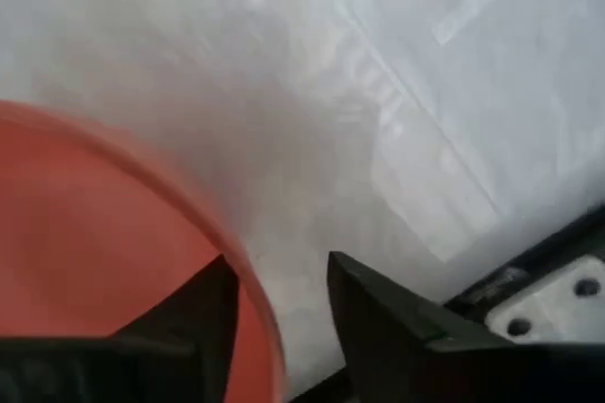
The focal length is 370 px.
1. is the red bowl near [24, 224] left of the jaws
yes
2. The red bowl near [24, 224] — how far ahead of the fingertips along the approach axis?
2.5 centimeters
